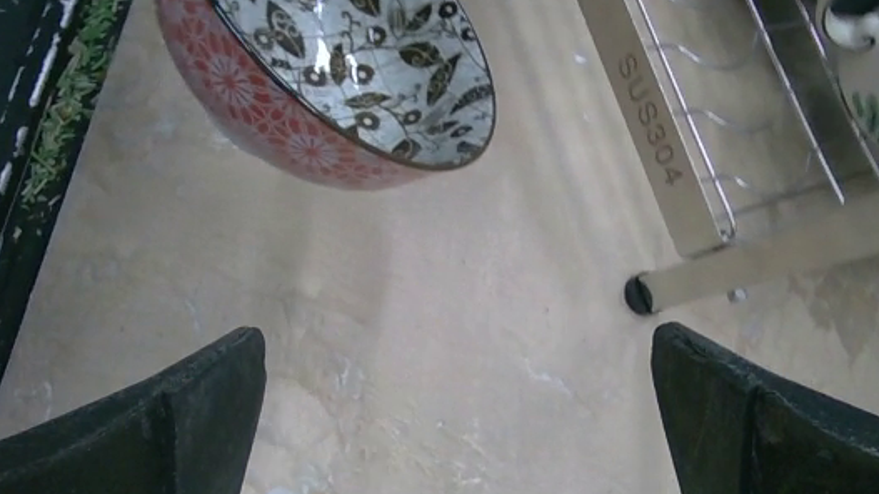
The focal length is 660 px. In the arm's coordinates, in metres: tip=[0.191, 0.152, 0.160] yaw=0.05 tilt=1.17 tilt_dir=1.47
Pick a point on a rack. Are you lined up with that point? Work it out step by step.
Rack: pixel (769, 182)
Going straight down, the gripper lands at: (338, 386)
Gap right in the image ≈ 0.265 m
Gap up in the image ≈ 0.130 m
Image right, in the arm's axes = (cos(yaw), sin(yaw)) = (cos(0.05), sin(0.05)) = (0.999, 0.050)
Image up, in the arm's axes = (-sin(yaw), cos(yaw)) = (-0.050, 0.999)
Move = gap right × image right + gap up × image up = 0.265 × (0.999, 0.050) + 0.130 × (-0.050, 0.999) = (0.258, 0.143) m
New position = tip + move = (0.191, 0.152) + (0.258, 0.143) = (0.449, 0.295) m
Length of the move = √(0.258² + 0.143²) = 0.295 m
Lined up (within 0.02 m)? 0.295 ≥ 0.02, so no
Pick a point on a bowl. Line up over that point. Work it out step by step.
Bowl: pixel (314, 25)
Going straight down, the gripper lands at: (338, 386)
Gap right in the image ≈ -0.027 m
Gap up in the image ≈ 0.124 m
Image right, in the arm's axes = (cos(yaw), sin(yaw)) = (cos(0.05), sin(0.05)) = (0.999, 0.050)
Image up, in the arm's axes = (-sin(yaw), cos(yaw)) = (-0.050, 0.999)
Move = gap right × image right + gap up × image up = -0.027 × (0.999, 0.050) + 0.124 × (-0.050, 0.999) = (-0.033, 0.123) m
New position = tip + move = (0.191, 0.152) + (-0.033, 0.123) = (0.158, 0.275) m
Length of the move = √((-0.033)² + 0.123²) = 0.127 m
Lined up before moving (within 0.02 m)? 0.127 ≥ 0.02, so no
